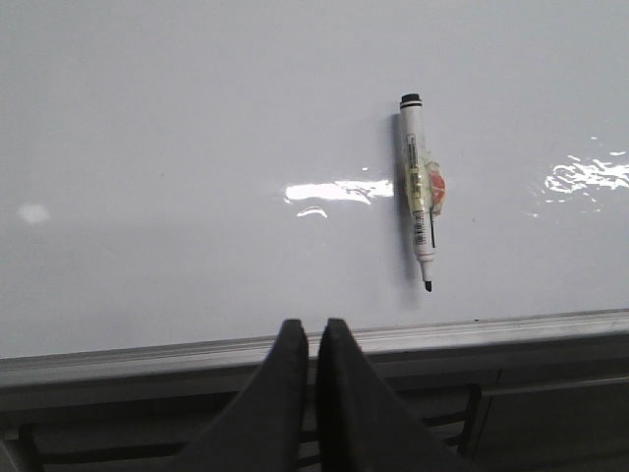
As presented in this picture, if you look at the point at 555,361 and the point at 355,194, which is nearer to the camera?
the point at 355,194

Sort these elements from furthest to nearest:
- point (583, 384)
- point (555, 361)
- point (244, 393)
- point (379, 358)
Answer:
point (583, 384), point (555, 361), point (379, 358), point (244, 393)

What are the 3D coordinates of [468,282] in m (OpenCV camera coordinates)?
(0.114, 0.050, 0.363)

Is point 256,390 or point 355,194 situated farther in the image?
point 355,194

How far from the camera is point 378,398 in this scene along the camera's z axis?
7.9 cm

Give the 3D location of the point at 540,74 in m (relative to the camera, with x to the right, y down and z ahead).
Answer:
(0.170, -0.107, 0.369)

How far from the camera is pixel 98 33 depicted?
0.333 meters

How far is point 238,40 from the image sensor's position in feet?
1.130

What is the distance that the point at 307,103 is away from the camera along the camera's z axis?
350 mm

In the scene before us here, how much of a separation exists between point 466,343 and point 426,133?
158mm

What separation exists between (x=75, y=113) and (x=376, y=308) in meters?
0.250

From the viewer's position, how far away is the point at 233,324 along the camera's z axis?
343 millimetres

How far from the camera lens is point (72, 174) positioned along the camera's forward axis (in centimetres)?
33.1

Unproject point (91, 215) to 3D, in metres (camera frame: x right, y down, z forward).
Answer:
(-0.152, 0.000, 0.332)

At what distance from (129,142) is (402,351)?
244 mm

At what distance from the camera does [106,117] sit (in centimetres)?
33.4

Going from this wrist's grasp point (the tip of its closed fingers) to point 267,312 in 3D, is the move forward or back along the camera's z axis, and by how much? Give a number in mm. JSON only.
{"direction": "forward", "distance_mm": 230}

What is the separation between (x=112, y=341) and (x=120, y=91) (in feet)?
0.561

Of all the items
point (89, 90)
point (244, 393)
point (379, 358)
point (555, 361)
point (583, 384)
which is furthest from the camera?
point (583, 384)

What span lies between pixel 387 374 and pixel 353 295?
0.098 m

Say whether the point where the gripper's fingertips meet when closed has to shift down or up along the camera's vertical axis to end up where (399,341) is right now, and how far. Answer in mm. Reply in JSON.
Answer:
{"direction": "down", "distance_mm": 58}

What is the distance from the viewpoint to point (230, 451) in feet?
0.211

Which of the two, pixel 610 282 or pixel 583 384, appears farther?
pixel 583 384

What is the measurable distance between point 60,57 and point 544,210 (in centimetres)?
36.3

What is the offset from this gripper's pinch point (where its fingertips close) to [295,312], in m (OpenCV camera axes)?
(-0.014, 0.036, 0.232)

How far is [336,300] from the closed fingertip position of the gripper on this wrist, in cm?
23.8

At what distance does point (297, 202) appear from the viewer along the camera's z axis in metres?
0.349
